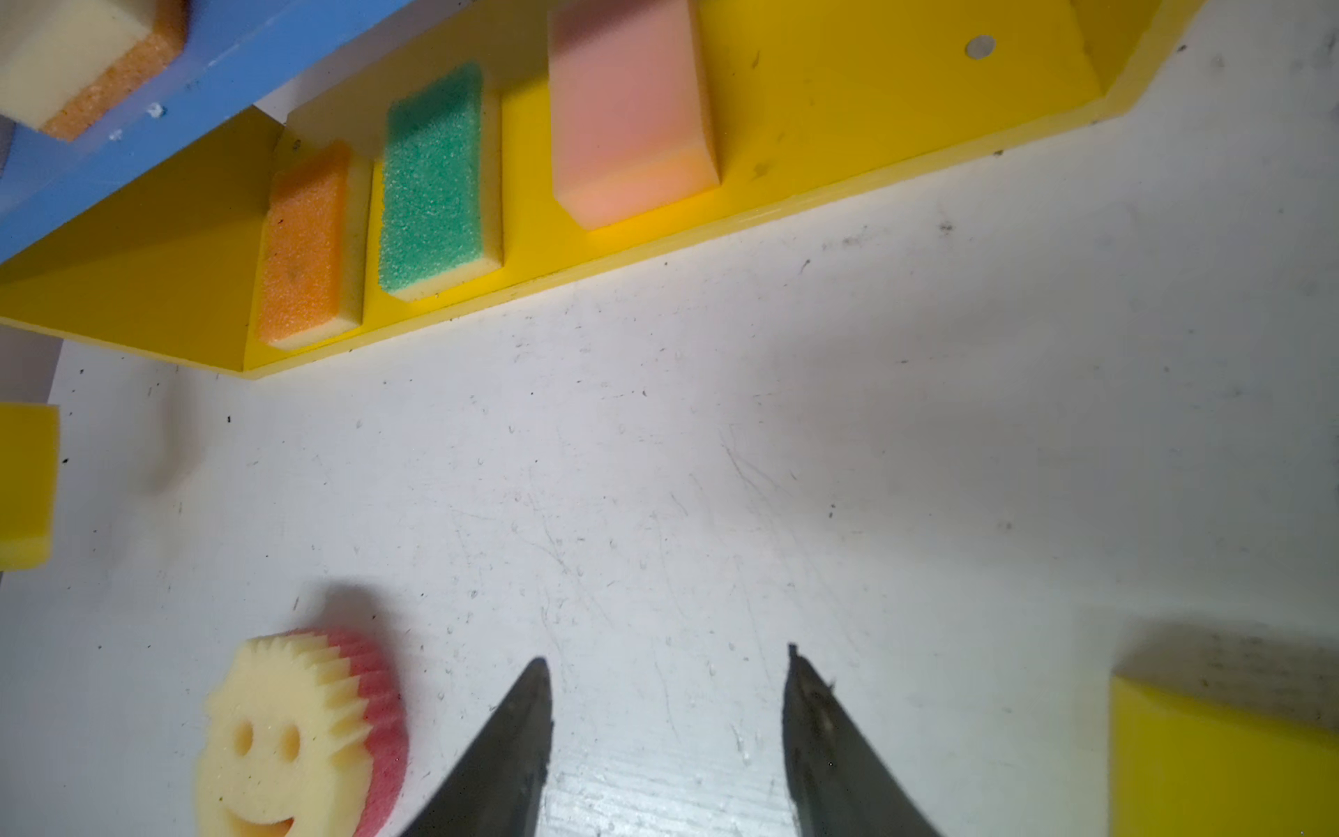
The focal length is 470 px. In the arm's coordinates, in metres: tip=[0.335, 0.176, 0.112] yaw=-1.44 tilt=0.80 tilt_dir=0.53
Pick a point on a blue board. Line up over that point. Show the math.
Blue board: pixel (253, 42)
Where the gripper would land: (759, 612)
Error right in the image ≈ -0.097 m
Error up in the image ≈ 0.146 m
Image right, in the arm's axes = (cos(yaw), sin(yaw)) = (cos(-1.44), sin(-1.44)) = (0.130, -0.991)
Image up, in the arm's axes = (-sin(yaw), cos(yaw)) = (0.991, 0.130)
Move = error right × image right + error up × image up = -0.097 × (0.130, -0.991) + 0.146 × (0.991, 0.130) = (0.132, 0.115) m
Goal = tip + move = (0.335, 0.176) + (0.132, 0.115) = (0.467, 0.291) m
Distance to move = √(0.132² + 0.115²) = 0.175 m
Lined up before moving (within 0.02 m)? 0.175 ≥ 0.02, so no
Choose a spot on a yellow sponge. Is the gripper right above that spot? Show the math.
Yellow sponge: pixel (1220, 771)
Where the gripper would land: (759, 612)
Error right in the image ≈ 0.114 m
Error up in the image ≈ -0.025 m
Image right, in the arm's axes = (cos(yaw), sin(yaw)) = (cos(-1.44), sin(-1.44)) = (0.130, -0.991)
Image up, in the arm's axes = (-sin(yaw), cos(yaw)) = (0.991, 0.130)
Move = error right × image right + error up × image up = 0.114 × (0.130, -0.991) + (-0.025) × (0.991, 0.130) = (-0.010, -0.116) m
Goal = tip + move = (0.335, 0.176) + (-0.010, -0.116) = (0.325, 0.060) m
Distance to move = √((-0.010)² + (-0.116)²) = 0.116 m
Lined up (within 0.02 m)? 0.116 ≥ 0.02, so no
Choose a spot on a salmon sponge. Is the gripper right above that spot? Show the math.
Salmon sponge: pixel (304, 757)
Where the gripper would land: (759, 612)
Error right in the image ≈ -0.201 m
Error up in the image ≈ -0.060 m
Image right, in the arm's axes = (cos(yaw), sin(yaw)) = (cos(-1.44), sin(-1.44)) = (0.130, -0.991)
Image up, in the arm's axes = (-sin(yaw), cos(yaw)) = (0.991, 0.130)
Move = error right × image right + error up × image up = -0.201 × (0.130, -0.991) + (-0.060) × (0.991, 0.130) = (-0.086, 0.191) m
Goal = tip + move = (0.335, 0.176) + (-0.086, 0.191) = (0.249, 0.367) m
Distance to move = √((-0.086)² + 0.191²) = 0.209 m
Lined up (within 0.02 m)? 0.209 ≥ 0.02, so no
